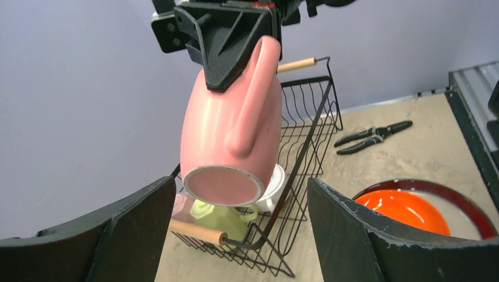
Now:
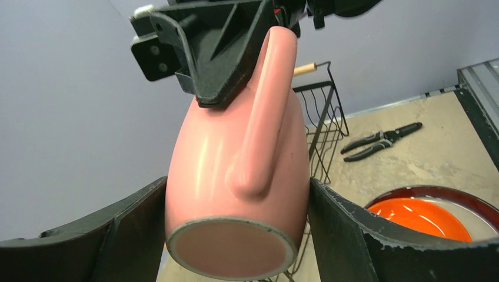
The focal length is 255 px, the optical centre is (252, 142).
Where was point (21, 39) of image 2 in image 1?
[24, 15]
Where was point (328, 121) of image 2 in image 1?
[324, 115]
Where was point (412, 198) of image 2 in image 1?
[398, 190]
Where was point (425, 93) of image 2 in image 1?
[418, 93]
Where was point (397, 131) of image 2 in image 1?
[388, 128]
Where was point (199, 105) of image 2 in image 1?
moved
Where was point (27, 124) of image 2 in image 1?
[29, 101]
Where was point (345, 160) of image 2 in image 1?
[337, 152]
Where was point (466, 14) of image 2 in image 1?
[461, 19]
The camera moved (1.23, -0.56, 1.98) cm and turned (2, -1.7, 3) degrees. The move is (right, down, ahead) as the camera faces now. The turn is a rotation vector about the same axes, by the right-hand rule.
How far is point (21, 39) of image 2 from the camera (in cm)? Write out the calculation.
Match in image 1: (24, 15)
Lens distortion: small
Corrected for the turn = (24, 15) rotated by (-2, 1.7, -3) degrees = (35, 40)
Parallax in x = 35 - 21 = 14 px
Pixels from centre = 35 - 252 = -217 px
Depth = (focal length × move right - pixels from centre × move ahead) / parallax = (255 × 1.23 - (-217) × 1.98) / 14 = (313.65 - (-429.66)) / 14 = 743.31 / 14 = 53.1 cm
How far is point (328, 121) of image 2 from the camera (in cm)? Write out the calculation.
Match in image 1: (324, 115)
Lens distortion: small
Corrected for the turn = (324, 115) rotated by (-2, 1.7, -3) degrees = (331, 120)
Parallax in x = 331 - 328 = 3 px, too small to triangulate
Depth by eye ≈ 72.0 cm
